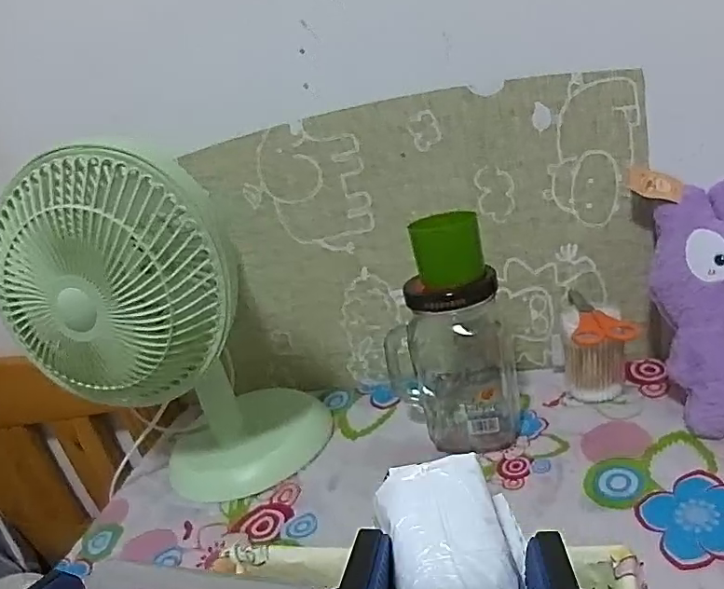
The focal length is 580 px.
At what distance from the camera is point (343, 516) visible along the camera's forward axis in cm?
41.4

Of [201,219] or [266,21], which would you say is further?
[266,21]

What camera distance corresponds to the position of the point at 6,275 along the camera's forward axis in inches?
15.36

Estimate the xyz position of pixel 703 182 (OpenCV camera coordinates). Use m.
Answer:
(0.303, -0.116, 0.452)

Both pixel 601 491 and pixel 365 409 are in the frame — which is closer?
pixel 601 491

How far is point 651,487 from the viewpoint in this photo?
345 mm

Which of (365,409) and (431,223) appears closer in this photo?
(431,223)

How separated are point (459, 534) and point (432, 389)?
12.74 inches

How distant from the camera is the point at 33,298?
38.4 centimetres

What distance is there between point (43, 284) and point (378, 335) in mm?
337

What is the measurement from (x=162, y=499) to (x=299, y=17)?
1.523ft

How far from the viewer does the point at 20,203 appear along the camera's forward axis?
0.368 meters

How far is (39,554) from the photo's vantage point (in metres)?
0.869

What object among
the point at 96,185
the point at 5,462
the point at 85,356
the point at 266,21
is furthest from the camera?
the point at 5,462

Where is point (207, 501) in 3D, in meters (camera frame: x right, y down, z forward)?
(-0.143, 0.177, 0.475)

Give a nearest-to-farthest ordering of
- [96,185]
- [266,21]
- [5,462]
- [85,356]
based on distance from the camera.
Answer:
[96,185] < [85,356] < [266,21] < [5,462]

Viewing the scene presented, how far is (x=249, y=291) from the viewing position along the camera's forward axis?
0.612 metres

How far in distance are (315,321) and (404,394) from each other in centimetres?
12.2

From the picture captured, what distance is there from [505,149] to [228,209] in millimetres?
281

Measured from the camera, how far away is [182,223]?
14.53 inches

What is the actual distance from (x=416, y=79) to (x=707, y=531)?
43.2 cm

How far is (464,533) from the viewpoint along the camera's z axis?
11.1 centimetres

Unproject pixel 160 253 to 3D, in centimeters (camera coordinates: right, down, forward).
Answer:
(-13.4, -3.1, 36.7)
